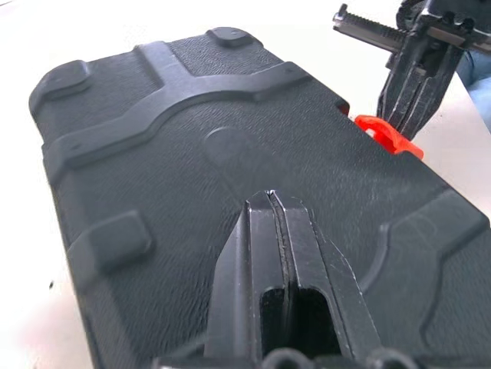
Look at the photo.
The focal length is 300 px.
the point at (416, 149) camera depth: 15.2 centimeters
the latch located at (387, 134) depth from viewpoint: 15.0 centimeters
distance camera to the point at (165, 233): 10.4 centimeters
